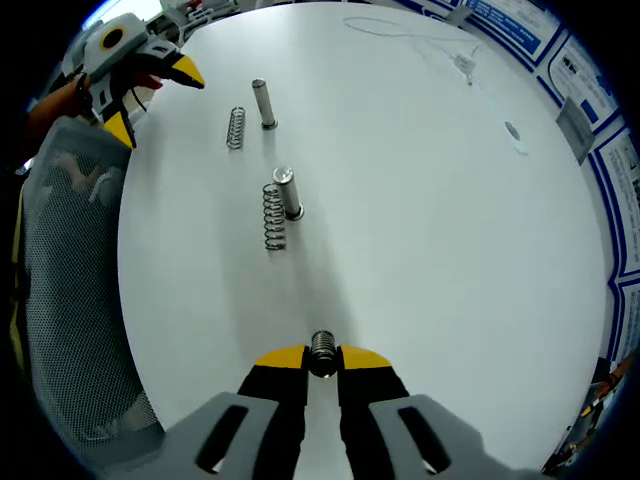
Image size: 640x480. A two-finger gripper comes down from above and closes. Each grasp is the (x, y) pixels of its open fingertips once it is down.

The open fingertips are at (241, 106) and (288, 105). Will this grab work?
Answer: Yes

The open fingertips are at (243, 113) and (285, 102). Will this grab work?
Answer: Yes

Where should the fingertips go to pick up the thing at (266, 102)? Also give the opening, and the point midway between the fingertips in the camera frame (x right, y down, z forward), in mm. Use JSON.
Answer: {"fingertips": [[239, 122], [287, 92]], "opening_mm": 55, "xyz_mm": [-54, -129, 154]}

